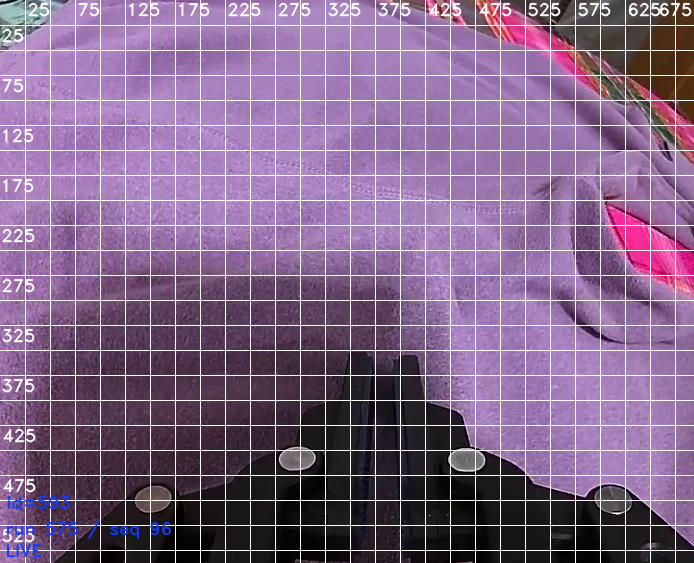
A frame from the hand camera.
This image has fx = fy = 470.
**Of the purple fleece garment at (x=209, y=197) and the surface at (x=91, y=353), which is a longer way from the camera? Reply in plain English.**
Depth comparison of the purple fleece garment at (x=209, y=197) and the surface at (x=91, y=353): the farther is the purple fleece garment at (x=209, y=197).

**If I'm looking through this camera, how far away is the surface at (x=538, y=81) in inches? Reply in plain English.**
The estimated depth of the surface at (x=538, y=81) from the camera is 12.2 in.

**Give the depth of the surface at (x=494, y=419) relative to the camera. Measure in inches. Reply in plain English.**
In this image, the depth of the surface at (x=494, y=419) is roughly 5.2 in.

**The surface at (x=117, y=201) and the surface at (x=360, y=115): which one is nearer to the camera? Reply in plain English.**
Measured from the camera, the closer of the surface at (x=117, y=201) and the surface at (x=360, y=115) is the surface at (x=117, y=201).

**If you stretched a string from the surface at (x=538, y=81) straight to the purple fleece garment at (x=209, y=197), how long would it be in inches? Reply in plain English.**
The straight-line distance between the surface at (x=538, y=81) and the purple fleece garment at (x=209, y=197) is 11.0 in.

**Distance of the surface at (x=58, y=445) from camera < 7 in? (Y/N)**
Y.

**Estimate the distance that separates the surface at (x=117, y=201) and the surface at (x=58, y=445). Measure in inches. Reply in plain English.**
The surface at (x=58, y=445) lies at a distance from the surface at (x=117, y=201) of about 2.9 in.

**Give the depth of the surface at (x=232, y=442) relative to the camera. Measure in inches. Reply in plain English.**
From the viewpoint of this photo, the surface at (x=232, y=442) is 4.3 in away.

